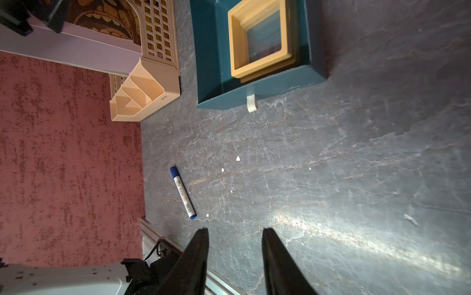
Measured against the claw, the blue-capped marker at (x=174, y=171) lies left.
Moving straight along its axis, the tool tip reaches the level of the blue-capped marker after 311 mm.
